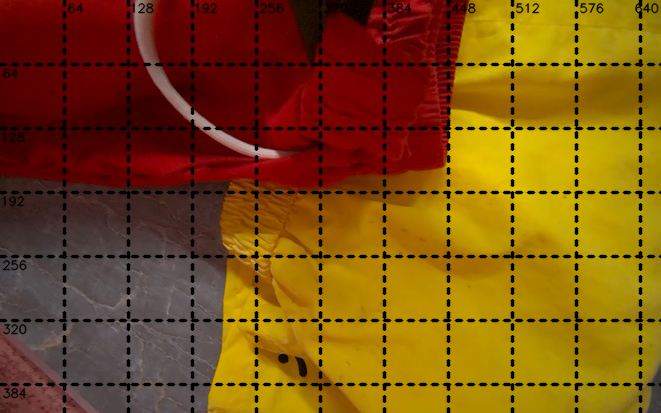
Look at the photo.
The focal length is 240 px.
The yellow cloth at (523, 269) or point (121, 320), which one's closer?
the yellow cloth at (523, 269)
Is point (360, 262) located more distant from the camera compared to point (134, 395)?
no
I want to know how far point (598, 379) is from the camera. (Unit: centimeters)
10.5 cm
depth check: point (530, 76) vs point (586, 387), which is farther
point (530, 76)
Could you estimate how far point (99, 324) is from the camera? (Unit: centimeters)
20.7 cm
